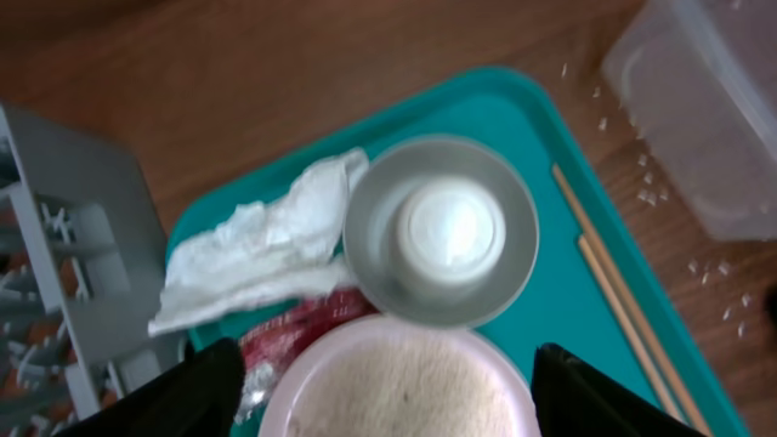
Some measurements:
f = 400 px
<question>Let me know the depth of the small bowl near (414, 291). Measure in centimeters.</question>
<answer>23.9 centimeters</answer>
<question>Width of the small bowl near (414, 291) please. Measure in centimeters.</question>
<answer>11.9 centimeters</answer>
